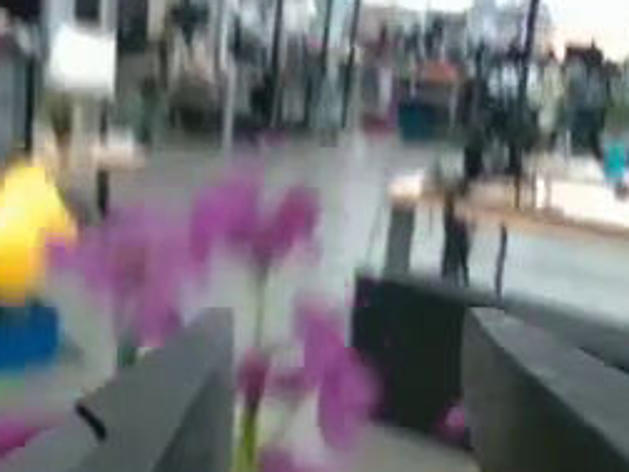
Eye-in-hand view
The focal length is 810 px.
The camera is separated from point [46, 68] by 282.0 centimetres.
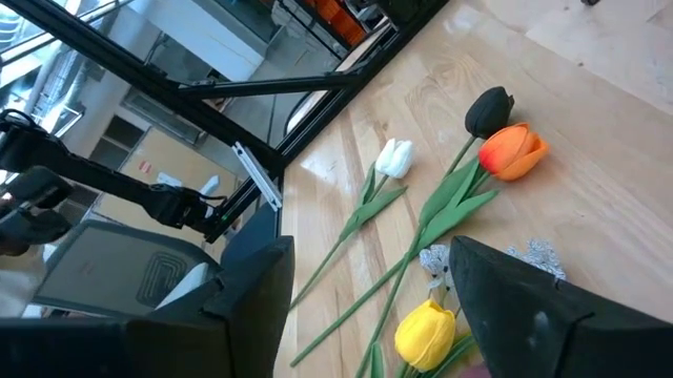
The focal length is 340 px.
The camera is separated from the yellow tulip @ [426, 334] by 21.6 centimetres.
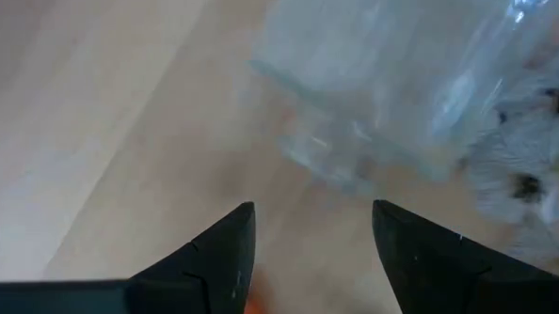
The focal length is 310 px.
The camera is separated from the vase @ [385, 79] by 10.8 centimetres.
